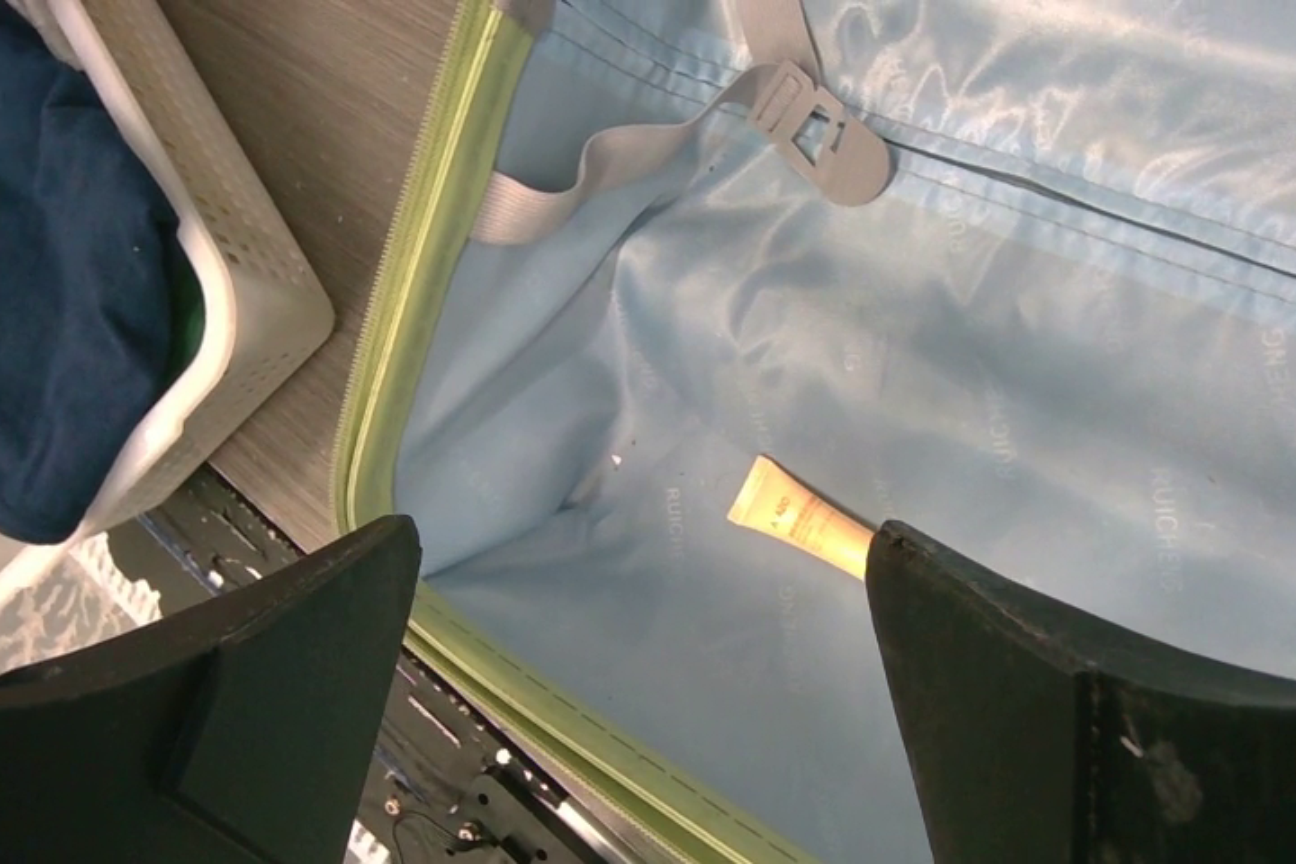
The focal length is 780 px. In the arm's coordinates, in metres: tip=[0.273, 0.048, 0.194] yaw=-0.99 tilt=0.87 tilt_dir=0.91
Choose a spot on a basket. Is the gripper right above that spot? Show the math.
Basket: at (265, 297)
Where the gripper would land: (799, 460)
Offset right in the image ≈ -0.225 m
Offset up in the image ≈ 0.070 m
Image right, in the arm's axes = (cos(yaw), sin(yaw)) = (cos(-0.99), sin(-0.99)) = (0.549, -0.836)
Image up, in the arm's axes = (-sin(yaw), cos(yaw)) = (0.836, 0.549)
Move = offset right × image right + offset up × image up = -0.225 × (0.549, -0.836) + 0.070 × (0.836, 0.549) = (-0.065, 0.227) m
Goal = tip + move = (0.273, 0.048) + (-0.065, 0.227) = (0.208, 0.275) m
Length of the move = √((-0.065)² + 0.227²) = 0.236 m
Lined up (within 0.02 m)? 0.236 ≥ 0.02, so no
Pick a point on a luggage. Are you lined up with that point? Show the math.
Luggage: at (1039, 315)
Where the gripper would land: (799, 460)
Offset right in the image ≈ 0.086 m
Offset up in the image ≈ 0.055 m
Image right, in the arm's axes = (cos(yaw), sin(yaw)) = (cos(-0.99), sin(-0.99)) = (0.549, -0.836)
Image up, in the arm's axes = (-sin(yaw), cos(yaw)) = (0.836, 0.549)
Move = offset right × image right + offset up × image up = 0.086 × (0.549, -0.836) + 0.055 × (0.836, 0.549) = (0.093, -0.042) m
Goal = tip + move = (0.273, 0.048) + (0.093, -0.042) = (0.366, 0.006) m
Length of the move = √(0.093² + (-0.042)²) = 0.102 m
Lined up (within 0.02 m)? 0.102 ≥ 0.02, so no
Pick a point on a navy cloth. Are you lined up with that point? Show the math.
Navy cloth: at (38, 224)
Where the gripper would land: (799, 460)
Offset right in the image ≈ -0.297 m
Offset up in the image ≈ 0.099 m
Image right, in the arm's axes = (cos(yaw), sin(yaw)) = (cos(-0.99), sin(-0.99)) = (0.549, -0.836)
Image up, in the arm's axes = (-sin(yaw), cos(yaw)) = (0.836, 0.549)
Move = offset right × image right + offset up × image up = -0.297 × (0.549, -0.836) + 0.099 × (0.836, 0.549) = (-0.080, 0.303) m
Goal = tip + move = (0.273, 0.048) + (-0.080, 0.303) = (0.193, 0.351) m
Length of the move = √((-0.080)² + 0.303²) = 0.313 m
Lined up (within 0.02 m)? 0.313 ≥ 0.02, so no
